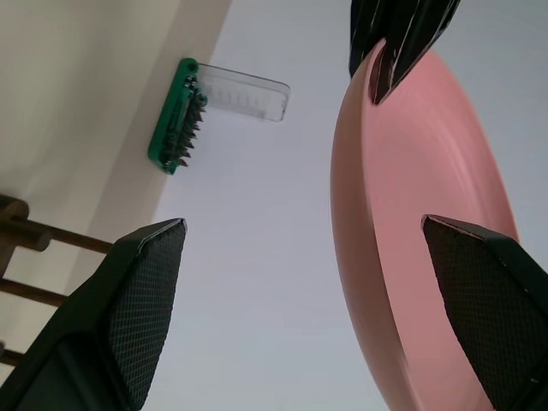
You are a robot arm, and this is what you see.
Q: closest to cam between the spot at pixel (541,337) and the spot at pixel (241,367)? Answer in a sentence.
A: Between the spot at pixel (541,337) and the spot at pixel (241,367), the one that comes first in depth is the spot at pixel (541,337).
Q: In this picture, how far from the camera is the spot at pixel (372,98)? Answer in a sentence.
A: From the lens, the spot at pixel (372,98) is about 5.4 inches away.
Q: Tell me the distance from the camera to the spot at pixel (133,131). Answer in a sentence.
A: The estimated depth of the spot at pixel (133,131) from the camera is 15.2 inches.
Q: Work out which of the spot at pixel (212,285) and the spot at pixel (412,130) is closer to the camera. Answer in a sentence.
A: Between the spot at pixel (412,130) and the spot at pixel (212,285), the nearer to the camera turns out to be the spot at pixel (412,130).
